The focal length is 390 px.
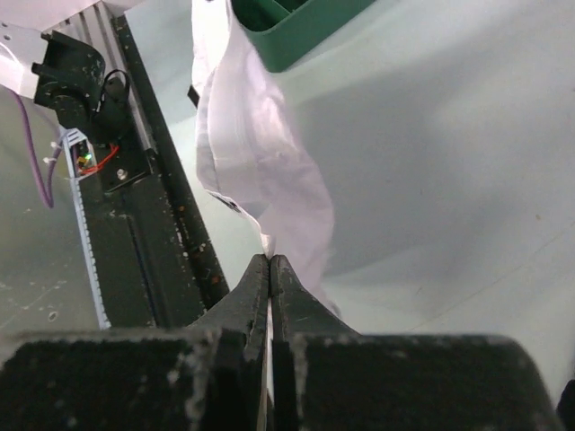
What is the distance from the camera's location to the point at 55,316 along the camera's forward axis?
0.468 m

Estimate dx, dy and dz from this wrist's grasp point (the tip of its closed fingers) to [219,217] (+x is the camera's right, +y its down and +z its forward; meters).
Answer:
(-0.078, -0.015, 0.329)

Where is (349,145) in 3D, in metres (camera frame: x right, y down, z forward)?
(0.075, -0.085, 0.478)

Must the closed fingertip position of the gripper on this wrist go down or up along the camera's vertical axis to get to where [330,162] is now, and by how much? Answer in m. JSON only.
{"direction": "up", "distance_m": 0.082}

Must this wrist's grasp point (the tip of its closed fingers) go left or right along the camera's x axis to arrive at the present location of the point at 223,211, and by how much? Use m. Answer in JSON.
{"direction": "left", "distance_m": 0.074}

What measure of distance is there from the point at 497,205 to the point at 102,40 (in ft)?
2.160

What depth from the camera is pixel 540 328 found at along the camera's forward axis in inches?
14.36

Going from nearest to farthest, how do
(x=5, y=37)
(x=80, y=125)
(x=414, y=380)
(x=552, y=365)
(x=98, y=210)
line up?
(x=414, y=380), (x=552, y=365), (x=5, y=37), (x=80, y=125), (x=98, y=210)

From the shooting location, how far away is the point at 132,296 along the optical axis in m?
0.455

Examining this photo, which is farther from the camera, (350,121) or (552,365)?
(350,121)

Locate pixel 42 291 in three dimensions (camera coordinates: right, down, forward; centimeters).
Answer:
(-31.8, 9.9, 48.5)

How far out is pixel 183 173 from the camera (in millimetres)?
516

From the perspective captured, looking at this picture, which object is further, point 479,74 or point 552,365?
point 479,74

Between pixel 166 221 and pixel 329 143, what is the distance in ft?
0.750

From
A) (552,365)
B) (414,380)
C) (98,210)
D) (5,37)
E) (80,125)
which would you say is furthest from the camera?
(98,210)

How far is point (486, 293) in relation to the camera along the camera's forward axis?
0.385 m

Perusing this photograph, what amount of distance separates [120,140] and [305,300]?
52.6 centimetres

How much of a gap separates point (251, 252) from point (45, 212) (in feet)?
1.045

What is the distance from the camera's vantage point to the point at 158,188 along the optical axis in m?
0.510

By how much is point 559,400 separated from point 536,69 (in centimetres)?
36.0

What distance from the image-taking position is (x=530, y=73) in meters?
0.465

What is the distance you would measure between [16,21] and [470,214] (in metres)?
0.808

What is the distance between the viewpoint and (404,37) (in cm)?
52.3

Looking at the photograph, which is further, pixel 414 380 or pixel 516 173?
pixel 516 173

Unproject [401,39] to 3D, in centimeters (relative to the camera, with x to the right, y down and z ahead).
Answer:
(15.2, -23.7, 52.2)

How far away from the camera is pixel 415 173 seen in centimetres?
44.7

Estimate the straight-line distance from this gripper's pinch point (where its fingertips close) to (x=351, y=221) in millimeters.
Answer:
303
